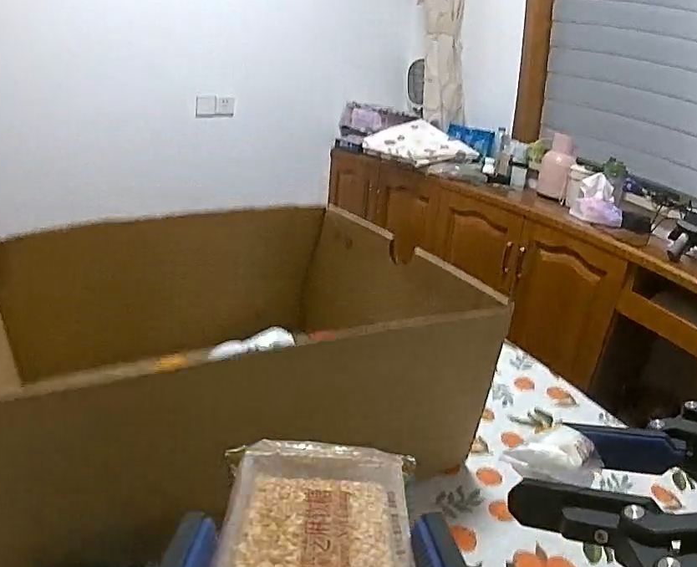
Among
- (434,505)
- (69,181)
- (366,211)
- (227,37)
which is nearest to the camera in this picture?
(434,505)

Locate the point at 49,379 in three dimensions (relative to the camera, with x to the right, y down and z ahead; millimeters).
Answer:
(-253, 71, 378)

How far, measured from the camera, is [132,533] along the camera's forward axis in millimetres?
212

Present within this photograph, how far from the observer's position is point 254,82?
2.142 metres

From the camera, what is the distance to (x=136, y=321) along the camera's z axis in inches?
16.22

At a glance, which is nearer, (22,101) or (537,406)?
(537,406)

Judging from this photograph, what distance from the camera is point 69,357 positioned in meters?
0.387

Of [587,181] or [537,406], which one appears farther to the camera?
[587,181]

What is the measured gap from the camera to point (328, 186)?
100.14 inches

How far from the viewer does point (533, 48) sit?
1875mm

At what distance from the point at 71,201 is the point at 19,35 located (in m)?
0.753

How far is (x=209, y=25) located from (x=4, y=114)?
0.896 metres

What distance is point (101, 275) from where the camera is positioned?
385 millimetres

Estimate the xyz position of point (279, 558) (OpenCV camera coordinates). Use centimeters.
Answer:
(-1.6, 6.3, 10.7)

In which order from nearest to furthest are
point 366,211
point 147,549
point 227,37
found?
point 147,549
point 227,37
point 366,211

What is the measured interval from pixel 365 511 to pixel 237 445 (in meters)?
0.110

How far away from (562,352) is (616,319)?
22.4cm

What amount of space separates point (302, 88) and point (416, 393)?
223.4cm

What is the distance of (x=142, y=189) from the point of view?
6.701 feet

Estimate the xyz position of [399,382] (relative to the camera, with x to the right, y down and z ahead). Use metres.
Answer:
(0.027, 0.051, 0.264)

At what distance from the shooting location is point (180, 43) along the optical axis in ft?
6.230

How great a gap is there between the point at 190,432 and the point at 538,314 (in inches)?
59.35

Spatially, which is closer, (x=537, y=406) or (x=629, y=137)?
(x=537, y=406)
